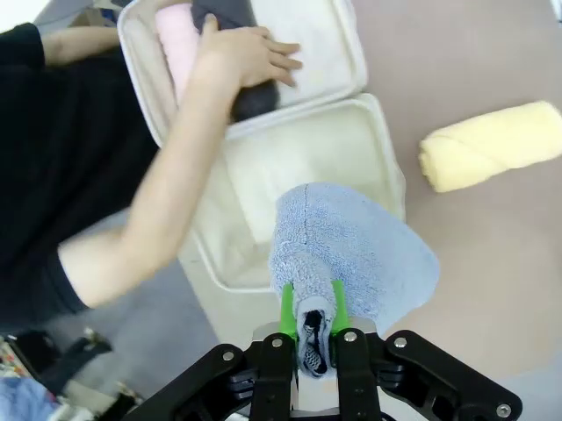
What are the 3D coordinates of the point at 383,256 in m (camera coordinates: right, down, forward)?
(0.064, 0.027, 0.190)

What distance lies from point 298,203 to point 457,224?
0.376m

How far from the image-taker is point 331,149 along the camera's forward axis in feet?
1.561

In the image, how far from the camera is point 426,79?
39.6cm

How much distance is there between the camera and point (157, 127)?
1.320ft

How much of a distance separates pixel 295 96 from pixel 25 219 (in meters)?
0.415

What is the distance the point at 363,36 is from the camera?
39.8cm

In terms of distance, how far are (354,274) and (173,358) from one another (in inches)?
107.64

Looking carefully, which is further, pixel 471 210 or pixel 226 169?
pixel 226 169

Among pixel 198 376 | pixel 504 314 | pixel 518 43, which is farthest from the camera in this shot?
pixel 504 314

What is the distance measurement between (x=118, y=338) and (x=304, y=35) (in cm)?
306.1

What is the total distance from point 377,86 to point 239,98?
0.199 metres

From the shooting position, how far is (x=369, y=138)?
45.2cm

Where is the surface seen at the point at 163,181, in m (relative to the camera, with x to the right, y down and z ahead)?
(-0.129, -0.037, 0.338)

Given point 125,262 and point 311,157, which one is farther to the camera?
point 311,157

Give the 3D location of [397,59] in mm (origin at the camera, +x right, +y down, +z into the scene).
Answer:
(168, -222, 398)

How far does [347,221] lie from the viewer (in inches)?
7.70

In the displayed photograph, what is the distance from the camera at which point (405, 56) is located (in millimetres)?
392

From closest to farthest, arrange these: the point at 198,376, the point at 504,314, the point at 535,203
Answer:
the point at 198,376 < the point at 535,203 < the point at 504,314

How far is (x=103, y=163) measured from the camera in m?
0.427

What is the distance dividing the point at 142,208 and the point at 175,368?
2674 mm

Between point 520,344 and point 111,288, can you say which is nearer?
point 111,288

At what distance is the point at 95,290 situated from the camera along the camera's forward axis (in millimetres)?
346
